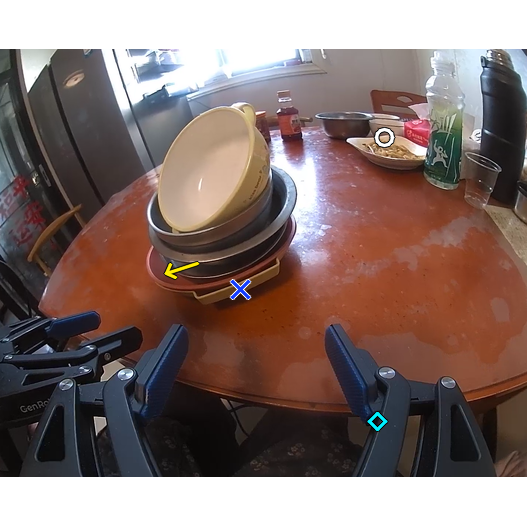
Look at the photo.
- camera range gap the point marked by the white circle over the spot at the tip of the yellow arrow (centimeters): 21.1
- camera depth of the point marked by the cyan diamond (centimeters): 5.1
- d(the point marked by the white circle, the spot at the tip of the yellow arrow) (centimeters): 51.9
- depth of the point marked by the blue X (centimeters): 18.1
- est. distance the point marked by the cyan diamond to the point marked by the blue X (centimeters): 14.4
